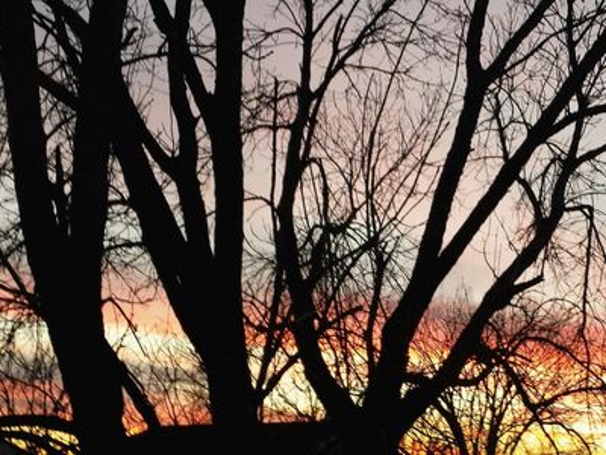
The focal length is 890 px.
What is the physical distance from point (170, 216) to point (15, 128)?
4.25 feet

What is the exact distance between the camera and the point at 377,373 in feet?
22.9

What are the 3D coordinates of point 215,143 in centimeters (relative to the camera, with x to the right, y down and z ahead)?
(-58, -56, 590)

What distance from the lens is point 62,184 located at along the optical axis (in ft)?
18.5

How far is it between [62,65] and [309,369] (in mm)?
3217

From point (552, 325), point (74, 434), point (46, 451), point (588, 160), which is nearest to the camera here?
point (74, 434)

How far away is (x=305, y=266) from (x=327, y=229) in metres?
0.67

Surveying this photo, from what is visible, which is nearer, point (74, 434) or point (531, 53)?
point (74, 434)

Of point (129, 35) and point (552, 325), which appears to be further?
point (552, 325)

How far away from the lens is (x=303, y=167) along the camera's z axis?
7.58 metres

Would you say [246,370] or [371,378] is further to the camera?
[371,378]

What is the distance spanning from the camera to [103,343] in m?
5.28

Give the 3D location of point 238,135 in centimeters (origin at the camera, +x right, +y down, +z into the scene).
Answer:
(-43, -61, 595)

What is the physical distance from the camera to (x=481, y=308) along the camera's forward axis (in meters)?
7.30

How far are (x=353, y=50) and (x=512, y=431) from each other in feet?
65.8

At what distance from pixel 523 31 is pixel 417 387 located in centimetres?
307

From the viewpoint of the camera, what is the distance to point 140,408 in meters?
6.48

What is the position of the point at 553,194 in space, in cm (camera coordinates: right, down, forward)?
(231, -30, 809)

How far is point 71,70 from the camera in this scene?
6.71 metres

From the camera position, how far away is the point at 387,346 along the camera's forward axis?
6969 mm

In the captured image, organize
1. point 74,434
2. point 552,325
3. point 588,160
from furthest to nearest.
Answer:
point 552,325
point 588,160
point 74,434

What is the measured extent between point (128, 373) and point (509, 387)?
15.1ft

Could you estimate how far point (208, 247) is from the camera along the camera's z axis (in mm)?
6031
